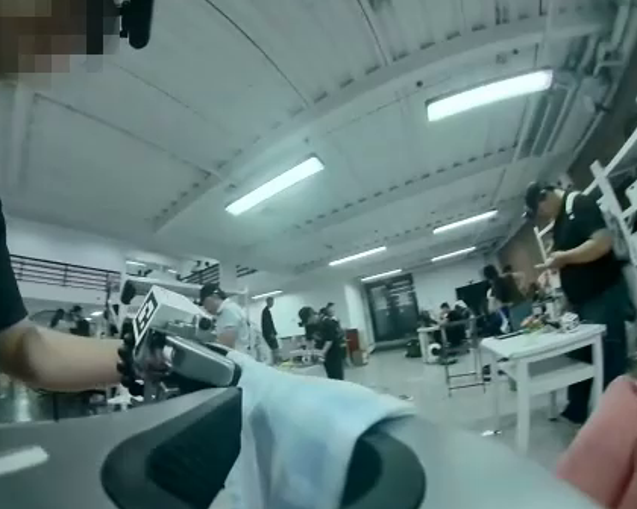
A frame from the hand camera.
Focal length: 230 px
From this vantage point, how far off is pixel (376,174), in metres? Answer: 3.07 m
So how far away from us is pixel (445,173) in this picture, in metres? Answer: 3.18 m
Pixel (408,232) is how far from pixel (376,174), in metres? Answer: 2.49 m
Which has the larger depth value, pixel (408,232) or pixel (131,224)? Answer: pixel (408,232)
Does pixel (187,411) or pixel (257,229) sit farther from the camera? Answer: pixel (257,229)
